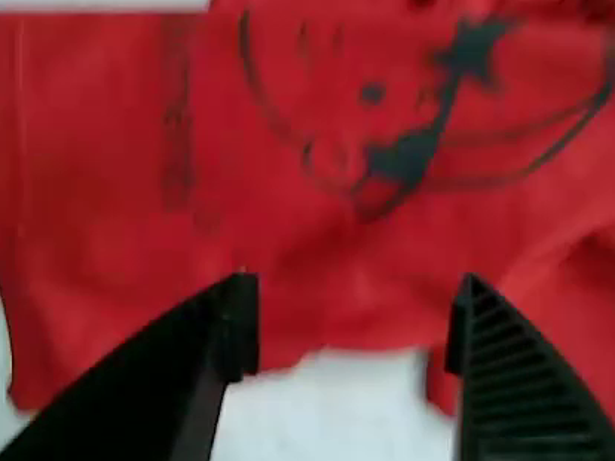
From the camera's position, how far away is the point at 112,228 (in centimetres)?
29.1

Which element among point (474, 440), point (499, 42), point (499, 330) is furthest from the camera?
point (499, 42)

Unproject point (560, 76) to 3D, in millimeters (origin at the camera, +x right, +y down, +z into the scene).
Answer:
(97, -59, 258)

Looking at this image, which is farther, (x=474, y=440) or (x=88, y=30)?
(x=88, y=30)

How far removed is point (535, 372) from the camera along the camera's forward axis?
0.102m

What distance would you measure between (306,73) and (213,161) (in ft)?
0.177

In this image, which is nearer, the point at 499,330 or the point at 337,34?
the point at 499,330

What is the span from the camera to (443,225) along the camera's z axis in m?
0.267

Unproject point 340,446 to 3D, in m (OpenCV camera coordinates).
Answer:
(0.014, 0.090, 0.285)

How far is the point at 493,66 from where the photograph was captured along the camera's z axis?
26.2cm

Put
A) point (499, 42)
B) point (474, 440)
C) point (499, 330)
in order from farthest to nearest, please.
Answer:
point (499, 42)
point (499, 330)
point (474, 440)

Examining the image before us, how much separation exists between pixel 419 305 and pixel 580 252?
6.6cm

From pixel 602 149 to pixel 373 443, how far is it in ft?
0.486

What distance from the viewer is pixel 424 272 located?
0.267 m

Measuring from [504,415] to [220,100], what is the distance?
21.4cm

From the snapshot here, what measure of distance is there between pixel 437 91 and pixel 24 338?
0.208m

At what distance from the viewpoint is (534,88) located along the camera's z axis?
26.1 centimetres

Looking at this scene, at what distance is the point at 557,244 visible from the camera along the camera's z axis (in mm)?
259

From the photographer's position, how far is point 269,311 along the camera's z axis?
27.8cm

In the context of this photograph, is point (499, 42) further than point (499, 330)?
Yes

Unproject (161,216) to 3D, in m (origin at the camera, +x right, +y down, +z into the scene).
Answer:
(-0.063, -0.006, 0.289)

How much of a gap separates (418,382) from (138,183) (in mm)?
145

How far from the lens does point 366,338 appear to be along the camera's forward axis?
10.74 inches
